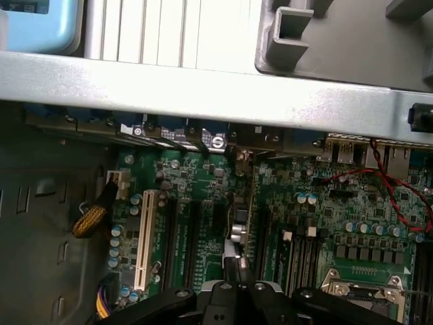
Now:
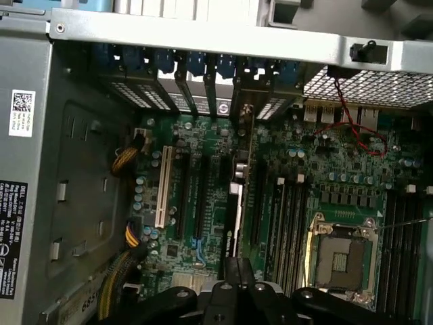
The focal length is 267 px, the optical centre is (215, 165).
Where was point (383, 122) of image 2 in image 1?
[415, 161]
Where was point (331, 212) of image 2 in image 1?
[348, 269]
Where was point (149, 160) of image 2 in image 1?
[128, 206]
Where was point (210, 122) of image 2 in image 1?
[201, 160]
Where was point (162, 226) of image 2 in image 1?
[142, 288]
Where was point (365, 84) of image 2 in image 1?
hidden
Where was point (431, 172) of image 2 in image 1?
out of view
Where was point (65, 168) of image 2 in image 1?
out of view
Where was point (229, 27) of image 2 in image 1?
[216, 77]
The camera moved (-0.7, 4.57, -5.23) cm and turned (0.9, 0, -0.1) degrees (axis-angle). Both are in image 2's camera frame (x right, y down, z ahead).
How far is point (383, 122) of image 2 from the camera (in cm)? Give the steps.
Match in image 1: (415, 161)
Lens distortion: small
With the camera's turn undone = (415, 161) rotated by (-0.9, 0, 0.1) degrees = (415, 166)
Parallax in y = 166 − 122 = 44 px
Pixels from centre = 166 − 165 = 1 px
Depth = (focal length × move down − pixels from centre × move ahead) / parallax = (267 × 4.57 − 1 × (-5.23)) / 44 = (1220.19 − (-5.23)) / 44 = 1225.42 / 44 = 27.9 cm
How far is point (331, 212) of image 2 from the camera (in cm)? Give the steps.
Match in image 1: (348, 269)
Lens distortion: small
With the camera's turn undone = (348, 269) rotated by (-0.9, 0, 0.1) degrees = (349, 274)
Parallax in y = 274 − 212 = 62 px
Pixels from centre = 274 − 165 = 109 px
Depth = (focal length × move down − pixels from centre × move ahead) / parallax = (267 × 4.57 − 109 × (-5.23)) / 62 = (1220.19 − (-570.07)) / 62 = 1790.26 / 62 = 28.9 cm
